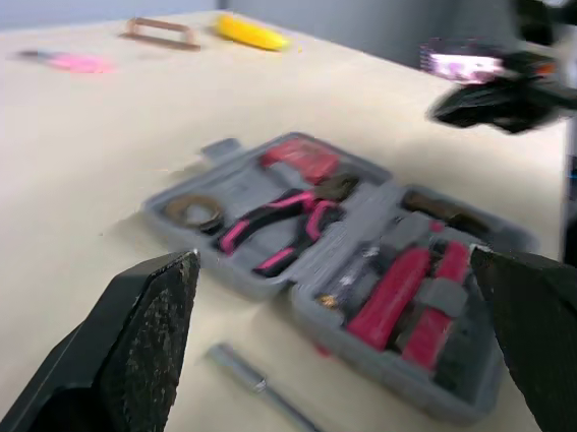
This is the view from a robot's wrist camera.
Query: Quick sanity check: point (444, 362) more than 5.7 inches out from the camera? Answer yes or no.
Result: Yes.
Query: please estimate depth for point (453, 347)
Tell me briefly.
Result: Point (453, 347) sits about 8.8 inches away.
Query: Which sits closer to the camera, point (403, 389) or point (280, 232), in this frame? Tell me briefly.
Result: Point (403, 389) is closer.
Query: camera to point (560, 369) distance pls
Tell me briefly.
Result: Estimated at 2.7 inches.
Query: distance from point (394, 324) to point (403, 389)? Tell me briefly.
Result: It comes to 1.4 inches.
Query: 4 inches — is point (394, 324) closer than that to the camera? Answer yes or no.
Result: No.
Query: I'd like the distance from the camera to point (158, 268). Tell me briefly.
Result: It's about 3.2 inches away.
